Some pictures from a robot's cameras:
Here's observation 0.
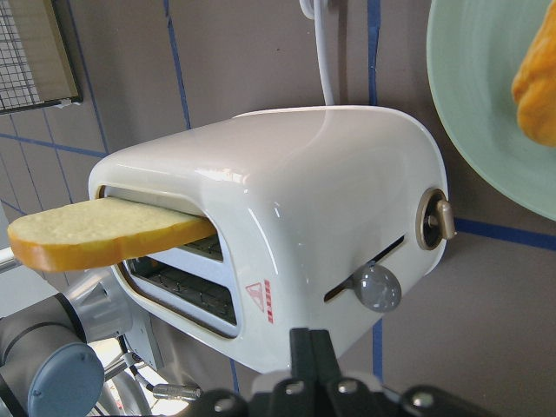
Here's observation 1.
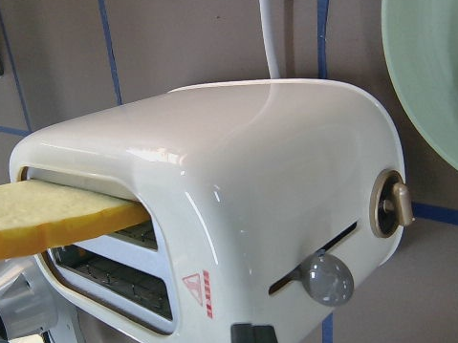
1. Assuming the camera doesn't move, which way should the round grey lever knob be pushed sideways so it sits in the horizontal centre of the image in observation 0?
Left.
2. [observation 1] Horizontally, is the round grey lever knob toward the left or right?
Right.
